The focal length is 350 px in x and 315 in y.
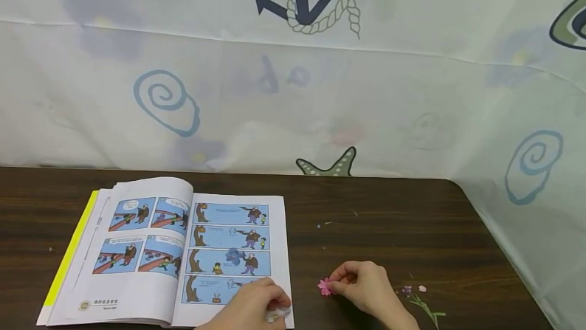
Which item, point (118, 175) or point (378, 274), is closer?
point (378, 274)

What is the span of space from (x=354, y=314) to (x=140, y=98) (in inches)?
19.15

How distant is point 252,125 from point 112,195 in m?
0.27

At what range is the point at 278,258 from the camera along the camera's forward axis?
1.737 ft

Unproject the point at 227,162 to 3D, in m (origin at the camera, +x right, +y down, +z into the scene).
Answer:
(-0.122, -0.006, 0.655)

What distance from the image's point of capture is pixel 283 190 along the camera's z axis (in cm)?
66.8

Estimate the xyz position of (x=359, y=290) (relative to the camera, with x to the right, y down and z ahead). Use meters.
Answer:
(0.086, 0.180, 0.463)

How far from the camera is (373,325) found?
19.63 inches

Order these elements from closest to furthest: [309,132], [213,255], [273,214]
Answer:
[213,255]
[273,214]
[309,132]

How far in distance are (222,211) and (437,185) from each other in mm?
461

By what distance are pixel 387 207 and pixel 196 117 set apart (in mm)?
392

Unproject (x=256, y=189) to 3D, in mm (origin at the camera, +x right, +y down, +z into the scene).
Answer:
(-68, 50, 656)

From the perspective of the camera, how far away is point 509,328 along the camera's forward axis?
54.4 centimetres

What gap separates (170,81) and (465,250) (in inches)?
23.02

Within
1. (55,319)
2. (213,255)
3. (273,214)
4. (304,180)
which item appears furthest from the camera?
(304,180)

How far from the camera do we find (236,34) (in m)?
0.50

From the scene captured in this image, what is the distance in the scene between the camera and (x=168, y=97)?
0.55 m

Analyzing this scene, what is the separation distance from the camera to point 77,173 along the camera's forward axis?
622 millimetres

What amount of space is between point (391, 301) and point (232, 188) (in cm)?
33.3

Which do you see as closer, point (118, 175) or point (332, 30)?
point (332, 30)

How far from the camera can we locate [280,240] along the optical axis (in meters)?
0.55

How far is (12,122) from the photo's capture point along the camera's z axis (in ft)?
1.82

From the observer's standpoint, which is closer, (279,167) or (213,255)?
(213,255)
